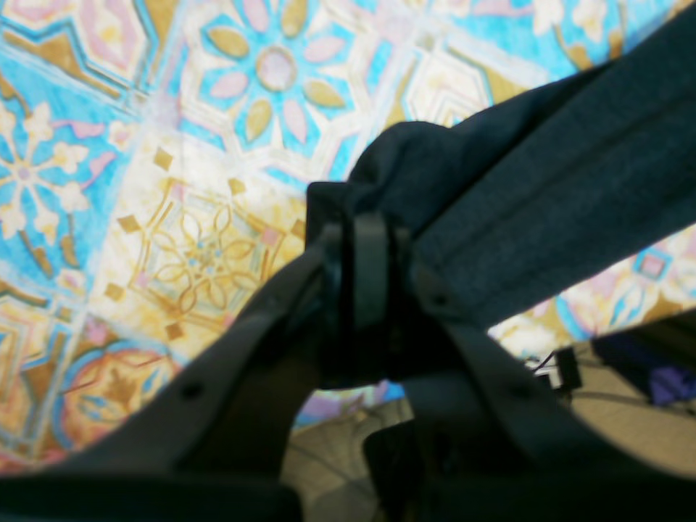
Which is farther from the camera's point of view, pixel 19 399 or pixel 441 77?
pixel 19 399

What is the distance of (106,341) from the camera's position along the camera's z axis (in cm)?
19.3

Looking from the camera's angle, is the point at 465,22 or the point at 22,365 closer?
the point at 465,22

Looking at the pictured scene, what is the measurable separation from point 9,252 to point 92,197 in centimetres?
5.2

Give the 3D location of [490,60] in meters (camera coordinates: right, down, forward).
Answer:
(0.057, -0.081, 0.156)

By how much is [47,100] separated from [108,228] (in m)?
0.060

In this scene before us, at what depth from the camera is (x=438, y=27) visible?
6.14 inches

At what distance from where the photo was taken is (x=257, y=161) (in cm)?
17.2

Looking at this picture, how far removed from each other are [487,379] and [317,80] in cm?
14.2

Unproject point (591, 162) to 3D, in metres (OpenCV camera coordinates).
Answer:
(0.094, -0.038, 0.147)

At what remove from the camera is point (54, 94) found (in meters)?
0.177

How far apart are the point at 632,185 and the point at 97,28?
0.227 metres

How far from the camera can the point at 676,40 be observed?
5.53 inches

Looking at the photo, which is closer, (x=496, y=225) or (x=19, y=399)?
(x=496, y=225)

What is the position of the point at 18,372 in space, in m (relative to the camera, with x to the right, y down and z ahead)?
(-0.163, 0.055, 0.200)

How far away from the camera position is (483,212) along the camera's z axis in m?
0.156

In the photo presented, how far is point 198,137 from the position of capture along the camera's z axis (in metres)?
0.173

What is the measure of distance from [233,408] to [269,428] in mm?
15

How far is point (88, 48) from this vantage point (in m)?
0.172

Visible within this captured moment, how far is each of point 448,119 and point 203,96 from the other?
10.3 centimetres

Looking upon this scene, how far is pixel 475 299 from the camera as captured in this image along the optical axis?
16.0 centimetres
